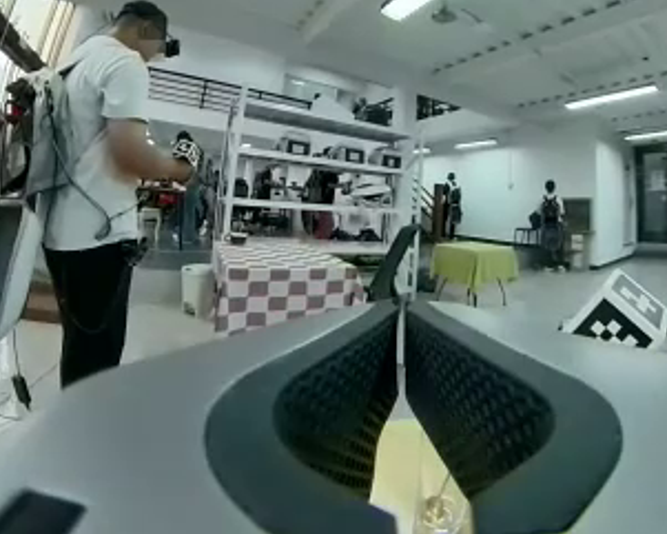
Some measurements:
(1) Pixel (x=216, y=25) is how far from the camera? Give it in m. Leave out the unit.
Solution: 2.91
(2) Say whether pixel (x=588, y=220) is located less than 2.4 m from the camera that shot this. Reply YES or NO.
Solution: NO
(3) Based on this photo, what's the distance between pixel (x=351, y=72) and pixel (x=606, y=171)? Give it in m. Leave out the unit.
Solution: 4.33
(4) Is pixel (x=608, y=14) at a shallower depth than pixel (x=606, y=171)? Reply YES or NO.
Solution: YES
